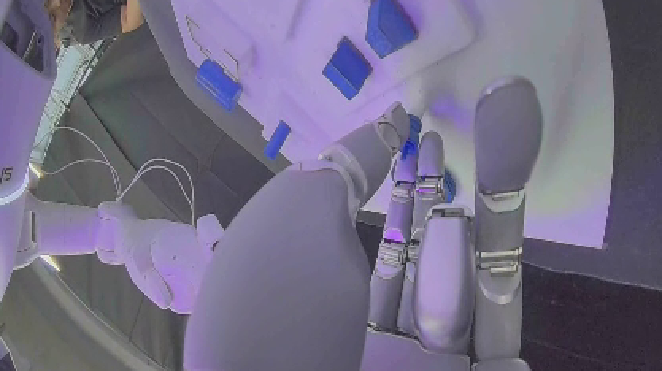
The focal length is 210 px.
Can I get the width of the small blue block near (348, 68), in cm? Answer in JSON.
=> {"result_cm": 2.0}
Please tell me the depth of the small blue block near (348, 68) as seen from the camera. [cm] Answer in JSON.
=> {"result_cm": 10.6}
